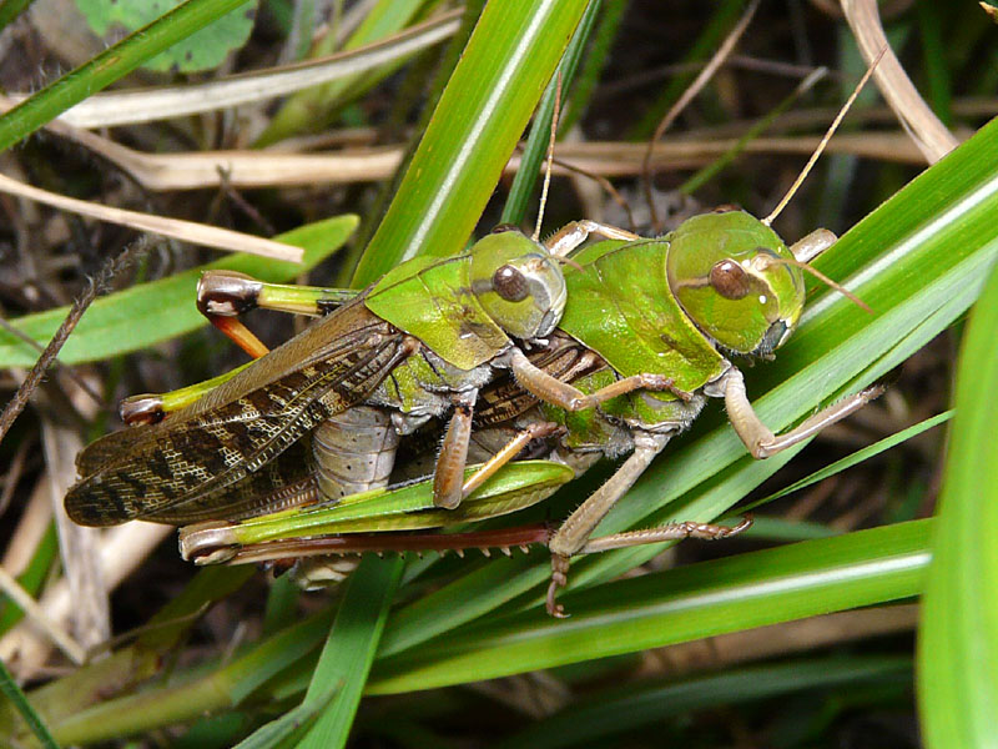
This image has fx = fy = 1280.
Q: What is the longest dimension of the green grasshopper at column 636, row 366?
A: I'd guess 5.4 cm.
Q: Report the depth value at the mating grasshopper pair.
A: Looks like 10.2 cm.
Q: Along its longest axis, how long is the mating grasshopper pair?
A: Around 6.0 cm long.
Q: Please estimate how far the curved grass blade at column 679, row 606 lies from the mating grasshopper pair at column 447, row 361.
A: Straight line: 2.6 cm.
